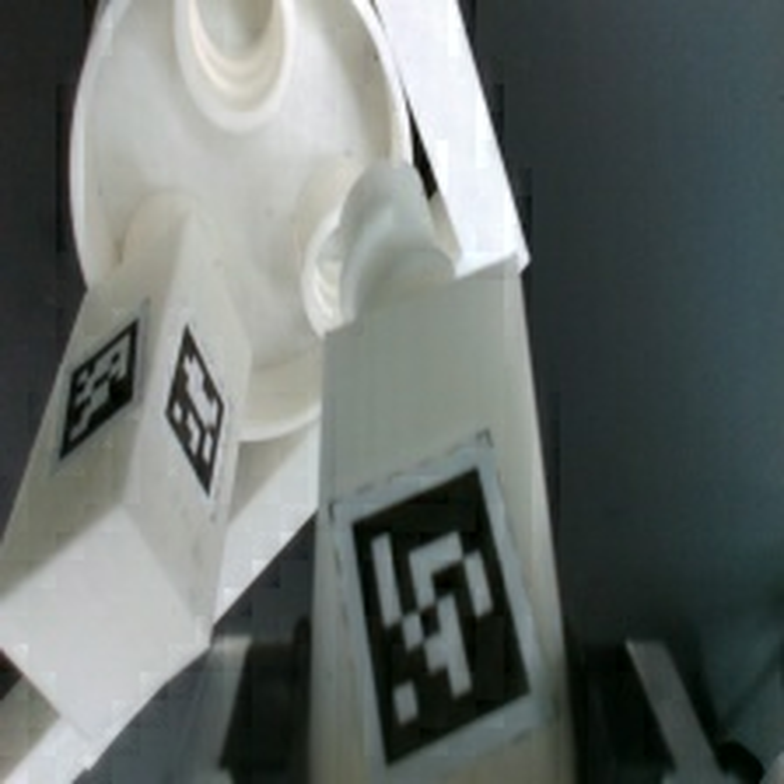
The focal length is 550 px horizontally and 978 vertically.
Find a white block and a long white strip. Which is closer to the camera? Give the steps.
White block: at (113, 547), depth ≈ 12.4 cm
Long white strip: at (428, 40), depth ≈ 16.7 cm
Compare the depths: 12.4 < 16.7
Closer to the camera: white block
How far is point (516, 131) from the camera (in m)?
0.22
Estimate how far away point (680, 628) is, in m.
0.39
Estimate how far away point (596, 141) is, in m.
0.23
